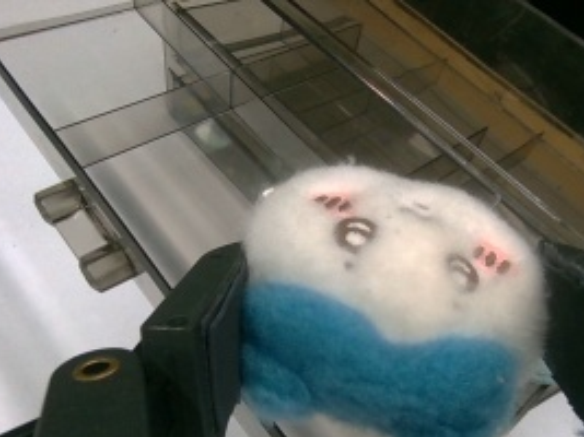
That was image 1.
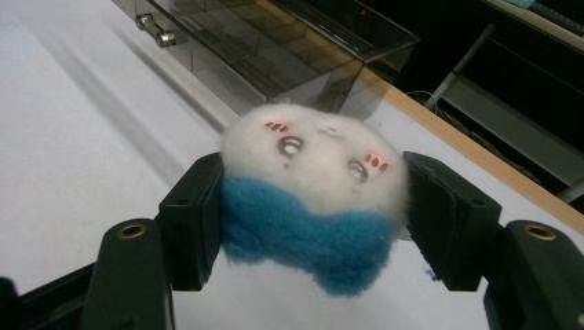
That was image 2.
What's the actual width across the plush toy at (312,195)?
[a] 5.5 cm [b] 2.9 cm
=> [a]
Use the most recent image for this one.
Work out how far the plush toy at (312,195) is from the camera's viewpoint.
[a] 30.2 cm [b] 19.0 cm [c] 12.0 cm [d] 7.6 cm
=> [d]
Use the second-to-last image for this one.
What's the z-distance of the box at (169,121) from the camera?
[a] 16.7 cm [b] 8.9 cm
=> [a]
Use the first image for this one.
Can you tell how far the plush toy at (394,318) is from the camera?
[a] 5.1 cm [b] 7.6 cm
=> [b]
